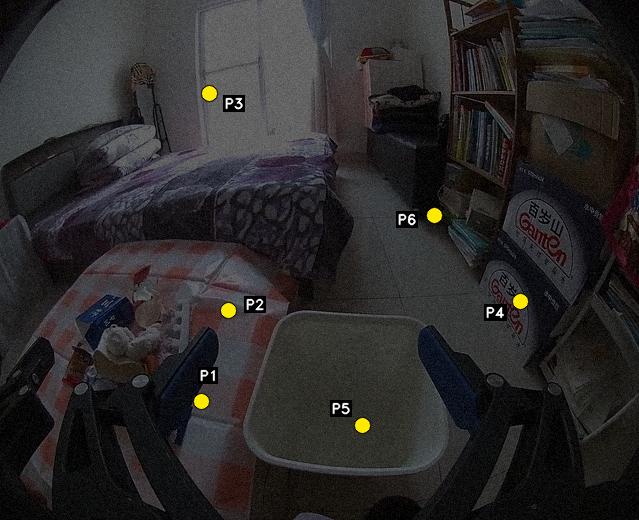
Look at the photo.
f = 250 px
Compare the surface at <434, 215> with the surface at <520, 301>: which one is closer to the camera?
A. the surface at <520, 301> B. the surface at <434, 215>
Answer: A
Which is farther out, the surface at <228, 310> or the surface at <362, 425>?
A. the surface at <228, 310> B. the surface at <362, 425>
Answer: B
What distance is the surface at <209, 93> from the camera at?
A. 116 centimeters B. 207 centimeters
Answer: B
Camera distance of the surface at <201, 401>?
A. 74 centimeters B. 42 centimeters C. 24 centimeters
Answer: C
